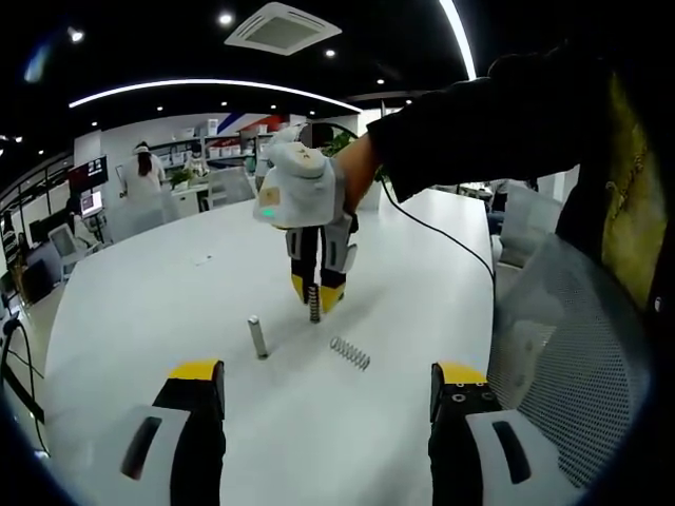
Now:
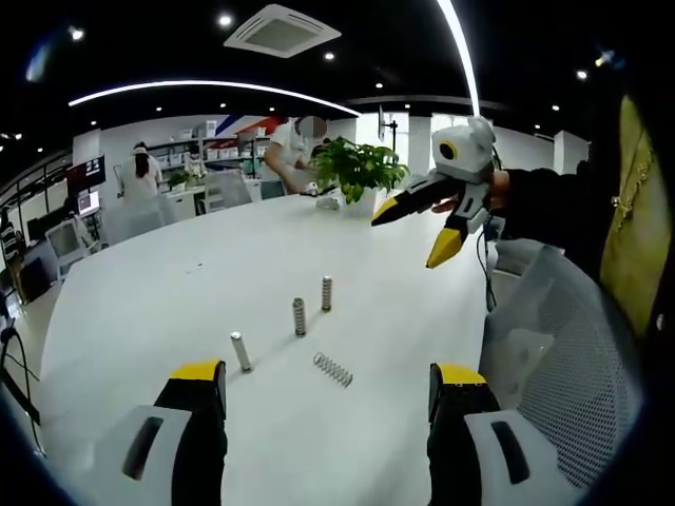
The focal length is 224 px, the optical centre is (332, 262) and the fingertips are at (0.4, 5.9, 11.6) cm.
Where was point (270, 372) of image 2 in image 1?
[286, 357]
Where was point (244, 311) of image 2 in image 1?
[254, 302]
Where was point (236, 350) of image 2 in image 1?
[253, 335]
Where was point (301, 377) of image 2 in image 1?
[317, 362]
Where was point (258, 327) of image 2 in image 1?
[272, 314]
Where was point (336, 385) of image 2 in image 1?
[353, 368]
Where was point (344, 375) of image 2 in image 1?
[361, 358]
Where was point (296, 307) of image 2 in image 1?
[311, 294]
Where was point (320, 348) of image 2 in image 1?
[336, 333]
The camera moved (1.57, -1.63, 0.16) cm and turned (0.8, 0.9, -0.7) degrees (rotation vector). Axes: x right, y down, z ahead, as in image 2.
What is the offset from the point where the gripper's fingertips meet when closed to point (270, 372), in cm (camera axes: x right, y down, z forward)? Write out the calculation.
Same point in image 1: (286, 357)
Lens distortion: too large to triangulate
Depth ≈ 23.5 cm
Right of the camera ≈ -7.3 cm
Down from the camera ≈ 13.0 cm
Offset = (right, down, depth) - fingertips = (-7.3, 13.0, 23.5) - (0.4, 5.9, 11.6) = (-7.7, 7.1, 11.9) cm
Between the fingers? no
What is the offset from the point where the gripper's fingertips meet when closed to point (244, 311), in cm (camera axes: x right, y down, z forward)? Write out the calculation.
Same point in image 1: (254, 302)
Lens distortion: too large to triangulate
Depth ≈ 33.7 cm
Right of the camera ≈ -14.3 cm
Down from the camera ≈ 7.9 cm
Offset = (right, down, depth) - fingertips = (-14.3, 7.9, 33.7) - (0.4, 5.9, 11.6) = (-14.7, 2.0, 22.1) cm
Between the fingers? no
